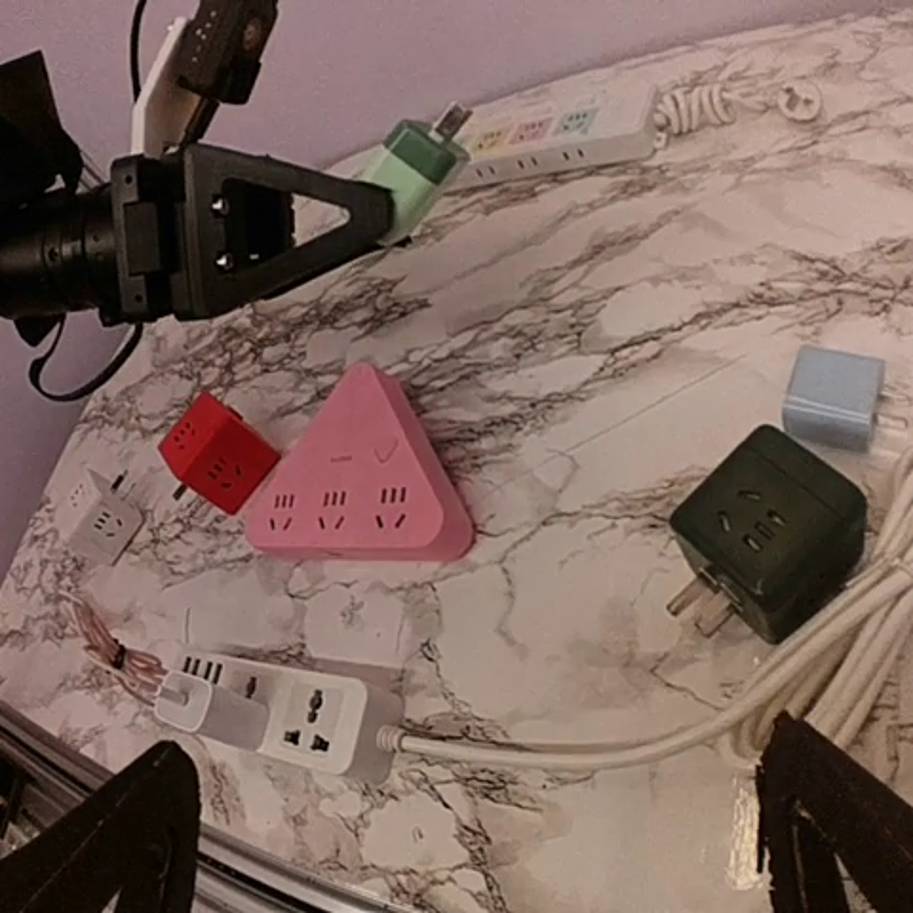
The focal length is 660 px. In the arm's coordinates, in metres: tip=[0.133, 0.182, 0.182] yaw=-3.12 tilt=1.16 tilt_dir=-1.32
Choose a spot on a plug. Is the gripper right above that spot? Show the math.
Plug: pixel (771, 533)
Where the gripper would land: (683, 829)
Gap right in the picture ≈ 0.057 m
Gap up in the picture ≈ 0.091 m
Picture right, in the arm's axes = (cos(yaw), sin(yaw)) = (cos(-3.12), sin(-3.12)) = (-1.000, -0.022)
Picture up, in the arm's axes = (-sin(yaw), cos(yaw)) = (0.022, -1.000)
Move = gap right × picture right + gap up × picture up = 0.057 × (-1.000, -0.022) + 0.091 × (0.022, -1.000) = (-0.055, -0.092) m
New position = tip + move = (0.133, 0.182) + (-0.055, -0.092) = (0.078, 0.090) m
Distance to move = √((-0.055)² + (-0.092)²) = 0.107 m
Lined up (within 0.02 m)? 0.107 ≥ 0.02, so no
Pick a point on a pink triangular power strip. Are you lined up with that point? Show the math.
Pink triangular power strip: pixel (360, 489)
Where the gripper would land: (683, 829)
Gap right in the picture ≈ -0.141 m
Gap up in the picture ≈ 0.187 m
Picture right, in the arm's axes = (cos(yaw), sin(yaw)) = (cos(-3.12), sin(-3.12)) = (-1.000, -0.022)
Picture up, in the arm's axes = (-sin(yaw), cos(yaw)) = (0.022, -1.000)
Move = gap right × picture right + gap up × picture up = -0.141 × (-1.000, -0.022) + 0.187 × (0.022, -1.000) = (0.145, -0.184) m
New position = tip + move = (0.133, 0.182) + (0.145, -0.184) = (0.278, -0.002) m
Distance to move = √(0.145² + (-0.184)²) = 0.234 m
Lined up (within 0.02 m)? 0.234 ≥ 0.02, so no
